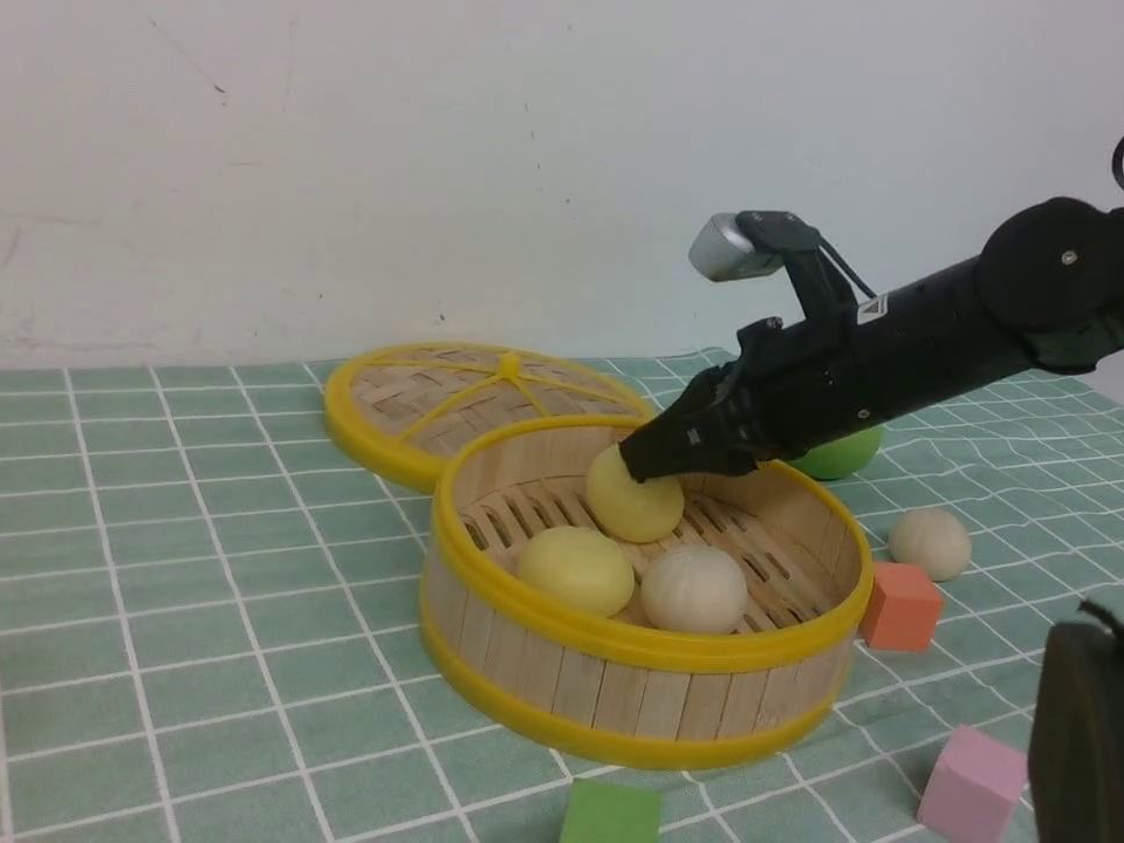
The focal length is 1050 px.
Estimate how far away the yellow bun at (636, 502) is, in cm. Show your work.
Physical span ≈ 5.6 cm
Edge pixels: (586, 475), (677, 524)
Span in pixels = √((677 − 586)² + (524 − 475)²) = 103 px
Depth = focal length × physical span / span in pixels = 1050 × 5.6 / 103 = 57.1 cm
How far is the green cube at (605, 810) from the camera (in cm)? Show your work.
Physical span ≈ 3.4 cm
Edge pixels: (567, 810), (660, 810)
Span in pixels = 660 − 567 = 93 px
Depth = focal length × physical span / span in pixels = 1050 × 3.4 / 93 = 38.4 cm
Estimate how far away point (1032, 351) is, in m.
0.45
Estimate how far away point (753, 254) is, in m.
0.47
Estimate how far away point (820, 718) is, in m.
0.49
